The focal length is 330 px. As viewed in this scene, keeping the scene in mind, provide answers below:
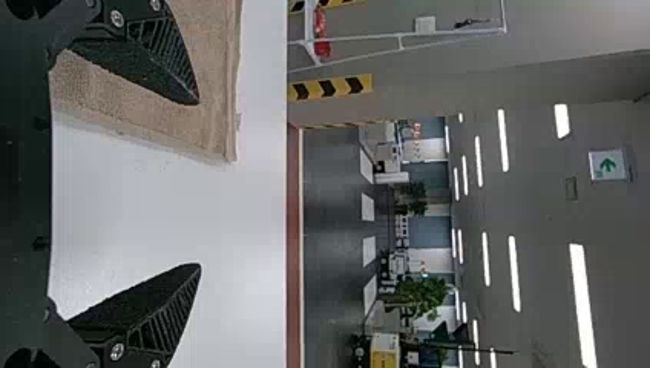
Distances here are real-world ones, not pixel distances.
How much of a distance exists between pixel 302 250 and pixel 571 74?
8.173 ft

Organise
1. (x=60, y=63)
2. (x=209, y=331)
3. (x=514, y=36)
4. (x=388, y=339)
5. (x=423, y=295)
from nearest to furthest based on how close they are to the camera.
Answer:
(x=60, y=63) → (x=209, y=331) → (x=514, y=36) → (x=388, y=339) → (x=423, y=295)

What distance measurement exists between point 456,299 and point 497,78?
973.1 centimetres

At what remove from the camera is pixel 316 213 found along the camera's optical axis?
368.5cm

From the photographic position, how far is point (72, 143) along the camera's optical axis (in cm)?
24.0

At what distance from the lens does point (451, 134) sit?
10261mm

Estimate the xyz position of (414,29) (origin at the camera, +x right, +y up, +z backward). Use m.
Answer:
(0.552, 0.996, -2.158)

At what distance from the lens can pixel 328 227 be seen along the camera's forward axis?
13.771 feet

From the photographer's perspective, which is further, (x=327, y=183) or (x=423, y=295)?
(x=423, y=295)

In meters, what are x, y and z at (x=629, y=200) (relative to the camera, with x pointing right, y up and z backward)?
(2.369, -0.138, -2.612)

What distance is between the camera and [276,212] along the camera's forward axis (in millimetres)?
587

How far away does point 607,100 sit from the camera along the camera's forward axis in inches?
97.40

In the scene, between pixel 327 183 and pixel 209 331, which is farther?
pixel 327 183

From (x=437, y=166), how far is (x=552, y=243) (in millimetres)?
7060

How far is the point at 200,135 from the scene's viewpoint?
0.367 m

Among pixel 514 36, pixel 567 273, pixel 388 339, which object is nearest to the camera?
pixel 514 36

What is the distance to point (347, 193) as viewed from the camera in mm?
5368

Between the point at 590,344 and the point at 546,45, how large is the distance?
119.44 inches

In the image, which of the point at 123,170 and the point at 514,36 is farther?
the point at 514,36

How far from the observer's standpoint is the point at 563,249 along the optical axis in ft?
12.522

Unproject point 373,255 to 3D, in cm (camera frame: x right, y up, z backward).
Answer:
(103.4, -173.5, -795.2)

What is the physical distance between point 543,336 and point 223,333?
550.9 cm

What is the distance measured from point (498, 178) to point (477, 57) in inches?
206.78
